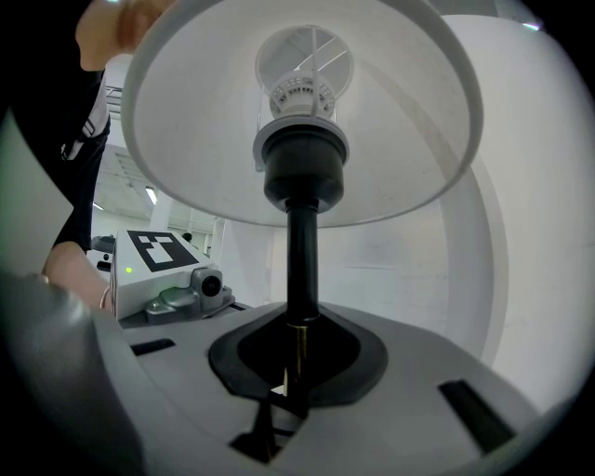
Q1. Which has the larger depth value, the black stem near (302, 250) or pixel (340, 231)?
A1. Pixel (340, 231).

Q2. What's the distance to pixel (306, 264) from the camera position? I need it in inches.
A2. Around 3.3 inches.

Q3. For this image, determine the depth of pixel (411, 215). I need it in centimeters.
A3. The camera is 30.4 centimeters from pixel (411, 215).

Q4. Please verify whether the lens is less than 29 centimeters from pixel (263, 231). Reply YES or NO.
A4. NO.

